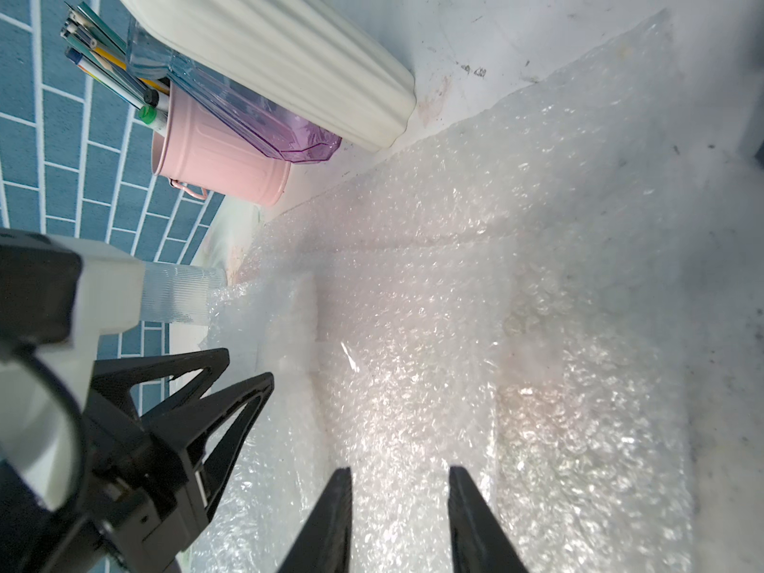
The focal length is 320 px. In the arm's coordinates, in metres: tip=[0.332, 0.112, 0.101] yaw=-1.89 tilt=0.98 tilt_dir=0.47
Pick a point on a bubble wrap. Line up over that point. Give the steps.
Bubble wrap: pixel (490, 261)
Going straight down, the gripper lands at: (526, 431)
Offset right in the picture ≈ -0.014 m
Offset up in the picture ≈ 0.082 m
Picture right, in the arm's axes = (cos(yaw), sin(yaw)) = (cos(-1.89), sin(-1.89)) = (-0.314, -0.949)
Picture up, in the arm's axes = (-sin(yaw), cos(yaw)) = (0.949, -0.314)
Move = offset right × picture right + offset up × picture up = -0.014 × (-0.314, -0.949) + 0.082 × (0.949, -0.314) = (0.082, -0.012) m
Target = tip + move = (0.332, 0.112) + (0.082, -0.012) = (0.414, 0.100) m
Length of the move = √(0.082² + (-0.012)²) = 0.083 m
Lined up already (within 0.02 m)? 0.083 ≥ 0.02, so no
